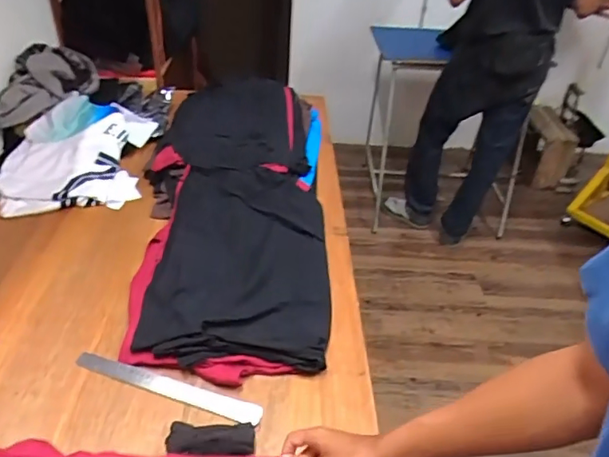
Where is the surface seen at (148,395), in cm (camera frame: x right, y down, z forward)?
(-25.0, 26.7, 81.8)

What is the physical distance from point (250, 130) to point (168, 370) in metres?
0.706

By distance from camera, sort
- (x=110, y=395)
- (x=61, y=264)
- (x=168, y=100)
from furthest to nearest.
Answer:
(x=168, y=100) → (x=61, y=264) → (x=110, y=395)

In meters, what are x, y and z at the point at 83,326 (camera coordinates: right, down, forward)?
(-0.404, 0.179, 0.925)

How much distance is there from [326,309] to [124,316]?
37.2 centimetres

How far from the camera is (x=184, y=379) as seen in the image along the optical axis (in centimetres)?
84.1

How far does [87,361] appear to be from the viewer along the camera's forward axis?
2.786 feet

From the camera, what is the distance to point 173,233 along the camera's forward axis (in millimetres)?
1092

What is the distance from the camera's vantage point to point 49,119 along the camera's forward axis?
51.56 inches

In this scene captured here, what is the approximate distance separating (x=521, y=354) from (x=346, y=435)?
65.09 inches

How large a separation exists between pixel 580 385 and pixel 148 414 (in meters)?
0.603

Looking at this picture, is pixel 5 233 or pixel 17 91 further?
pixel 17 91

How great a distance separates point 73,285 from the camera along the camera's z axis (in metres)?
1.014

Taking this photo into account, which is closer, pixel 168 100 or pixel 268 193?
pixel 268 193

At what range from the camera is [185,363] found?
845 millimetres

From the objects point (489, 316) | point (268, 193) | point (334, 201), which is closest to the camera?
point (268, 193)

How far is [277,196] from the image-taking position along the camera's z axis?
117.4 centimetres

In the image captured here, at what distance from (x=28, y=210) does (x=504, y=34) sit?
1718 mm

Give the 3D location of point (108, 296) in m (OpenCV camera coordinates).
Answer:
(-0.374, 0.130, 0.967)

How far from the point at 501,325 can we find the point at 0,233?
1836 mm

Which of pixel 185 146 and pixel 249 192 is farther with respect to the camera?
pixel 185 146

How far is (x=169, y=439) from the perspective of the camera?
735 mm

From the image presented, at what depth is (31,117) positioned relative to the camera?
1.288 m
